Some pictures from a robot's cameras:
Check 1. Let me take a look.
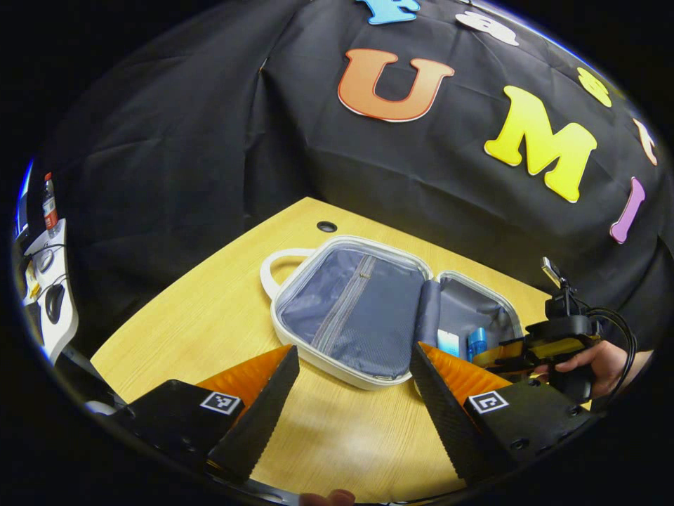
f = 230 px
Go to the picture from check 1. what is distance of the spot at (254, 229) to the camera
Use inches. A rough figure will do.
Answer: 18 inches
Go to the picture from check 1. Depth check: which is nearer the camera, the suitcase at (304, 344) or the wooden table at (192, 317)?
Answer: The suitcase
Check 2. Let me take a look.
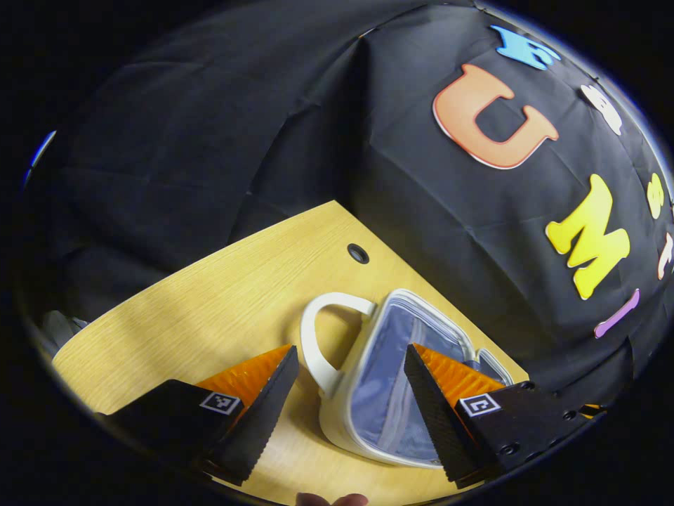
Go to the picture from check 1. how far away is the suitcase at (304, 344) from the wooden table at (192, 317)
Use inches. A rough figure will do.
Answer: 7 inches
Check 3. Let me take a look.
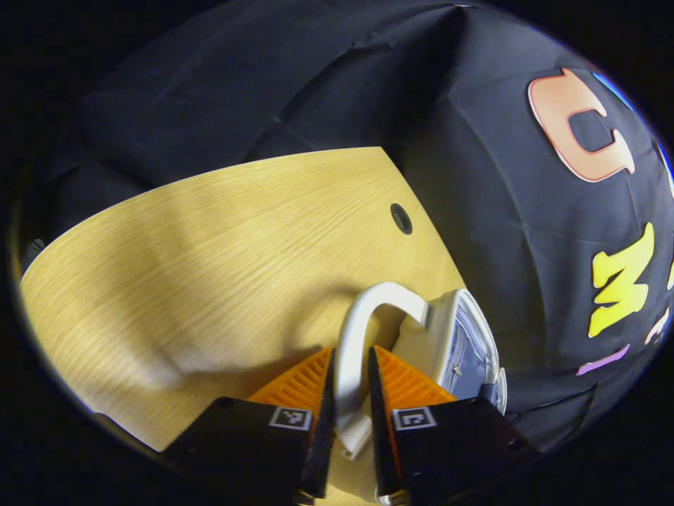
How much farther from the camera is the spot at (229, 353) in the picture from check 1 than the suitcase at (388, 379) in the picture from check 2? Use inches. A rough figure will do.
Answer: 2 inches
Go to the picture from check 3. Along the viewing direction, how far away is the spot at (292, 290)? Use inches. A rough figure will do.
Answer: 5 inches
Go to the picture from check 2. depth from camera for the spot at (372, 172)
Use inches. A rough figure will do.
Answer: 18 inches
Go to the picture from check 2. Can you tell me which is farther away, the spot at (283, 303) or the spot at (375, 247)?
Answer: The spot at (375, 247)
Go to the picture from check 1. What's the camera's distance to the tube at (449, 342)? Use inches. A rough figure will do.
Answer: 12 inches
